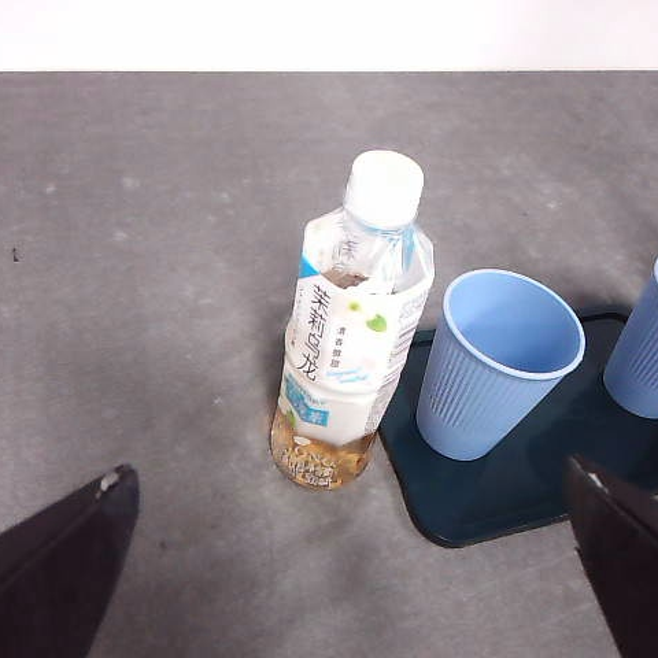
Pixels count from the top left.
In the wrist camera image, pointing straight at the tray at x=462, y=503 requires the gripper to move down.
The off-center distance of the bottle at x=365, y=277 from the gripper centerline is 0.4 cm to the right.
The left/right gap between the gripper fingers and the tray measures 6.7 cm to the right.
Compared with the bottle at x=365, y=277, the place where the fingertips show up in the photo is lower.
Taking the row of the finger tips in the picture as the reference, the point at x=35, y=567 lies below it.
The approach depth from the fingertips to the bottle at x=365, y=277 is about 14.7 cm.
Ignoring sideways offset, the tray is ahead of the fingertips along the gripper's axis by 21.9 cm.
